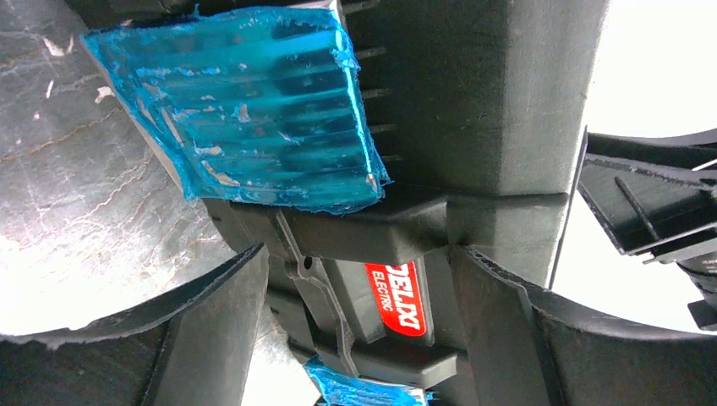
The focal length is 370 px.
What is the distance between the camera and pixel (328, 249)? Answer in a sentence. From the viewpoint of this photo, pixel (328, 249) is 159 millimetres away.
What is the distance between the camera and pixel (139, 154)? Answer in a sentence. From the viewpoint of this photo, pixel (139, 154) is 197 millimetres away.
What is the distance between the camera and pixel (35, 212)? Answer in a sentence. From the viewpoint of this photo, pixel (35, 212) is 159 millimetres away.
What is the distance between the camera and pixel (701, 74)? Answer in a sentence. From the viewpoint of this photo, pixel (701, 74) is 488 millimetres away.
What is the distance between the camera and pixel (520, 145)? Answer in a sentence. From the viewpoint of this photo, pixel (520, 145) is 117 millimetres away.
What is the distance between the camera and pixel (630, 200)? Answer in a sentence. From the viewpoint of this photo, pixel (630, 200) is 239 millimetres away.
